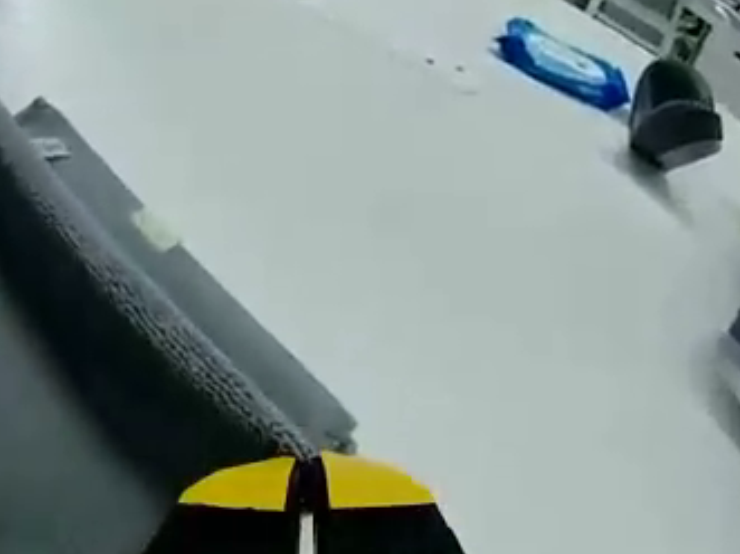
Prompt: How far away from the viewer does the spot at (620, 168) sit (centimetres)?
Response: approx. 42.8 centimetres

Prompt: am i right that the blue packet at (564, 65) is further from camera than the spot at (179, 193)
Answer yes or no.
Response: yes

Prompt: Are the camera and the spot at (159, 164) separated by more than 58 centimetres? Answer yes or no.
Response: no

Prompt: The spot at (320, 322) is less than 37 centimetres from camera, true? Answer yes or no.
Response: yes

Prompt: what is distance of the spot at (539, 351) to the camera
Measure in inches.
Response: approx. 10.8 inches

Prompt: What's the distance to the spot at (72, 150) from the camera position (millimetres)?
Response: approx. 282 millimetres

